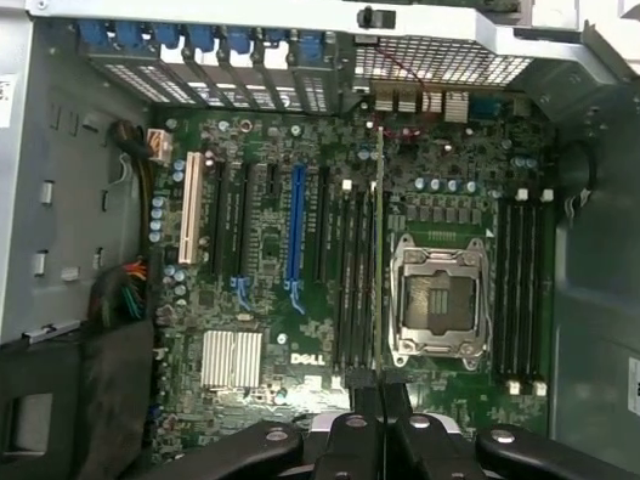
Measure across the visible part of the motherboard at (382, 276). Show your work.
Real size ~ 30.8 cm
Edge pixels: (158, 281), (550, 274)
Size in the image = sqrt((550 - 158)**2 + (281 - 274)**2) = 392 px
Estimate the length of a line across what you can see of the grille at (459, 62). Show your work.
Real size ~ 11.0 cm
Edge pixels: (357, 54), (524, 68)
Size in the image = sqrt((524 - 357)**2 + (68 - 54)**2) = 168 px
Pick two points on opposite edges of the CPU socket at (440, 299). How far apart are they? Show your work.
Real size ~ 8.2 cm
Edge pixels: (438, 356), (442, 249)
Size in the image = sqrt((442 - 438)**2 + (356 - 249)**2) = 107 px
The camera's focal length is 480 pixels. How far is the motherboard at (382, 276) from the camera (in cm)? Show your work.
Distance from the camera = focal length * real size / size in the image = 480 * 30.8 / 392 = 37.7 cm
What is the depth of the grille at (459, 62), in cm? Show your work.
Distance from the camera = focal length * real size / size in the image = 480 * 11.0 / 168 = 31.4 cm
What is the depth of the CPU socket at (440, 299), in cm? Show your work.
Distance from the camera = focal length * real size / size in the image = 480 * 8.2 / 107 = 36.8 cm
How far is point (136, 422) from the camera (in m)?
0.328
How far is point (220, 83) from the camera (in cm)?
32.0
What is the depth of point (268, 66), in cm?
28.2
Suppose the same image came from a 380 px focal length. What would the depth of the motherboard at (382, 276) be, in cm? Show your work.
Distance from the camera = focal length * real size / size in the image = 380 * 30.8 / 392 = 29.9 cm
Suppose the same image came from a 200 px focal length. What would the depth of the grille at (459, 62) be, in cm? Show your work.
Distance from the camera = focal length * real size / size in the image = 200 * 11.0 / 168 = 13.1 cm
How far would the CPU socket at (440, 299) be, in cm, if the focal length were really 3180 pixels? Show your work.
Distance from the camera = focal length * real size / size in the image = 3180 * 8.2 / 107 = 243.7 cm
